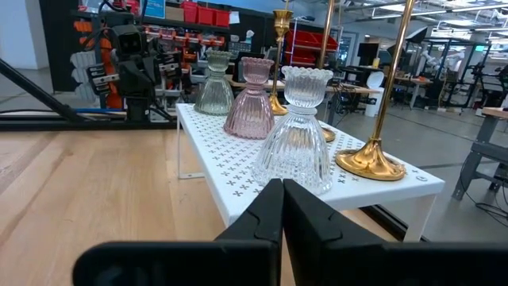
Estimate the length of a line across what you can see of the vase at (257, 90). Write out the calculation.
True size ~ 9.7 cm
Opposite edges: (245, 137), (266, 60)
Apparent size = sqrt((266 - 245)**2 + (137 - 60)**2) = 80 px
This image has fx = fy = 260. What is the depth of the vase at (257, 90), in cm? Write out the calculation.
Distance from the camera = focal length * true size / apparent size = 260 * 9.7 / 80 = 31.5 cm
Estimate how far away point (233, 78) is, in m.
2.413
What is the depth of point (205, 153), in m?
0.255
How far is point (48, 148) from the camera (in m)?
0.546
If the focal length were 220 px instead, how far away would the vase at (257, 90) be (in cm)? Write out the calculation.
Distance from the camera = focal length * true size / apparent size = 220 * 9.7 / 80 = 26.7 cm
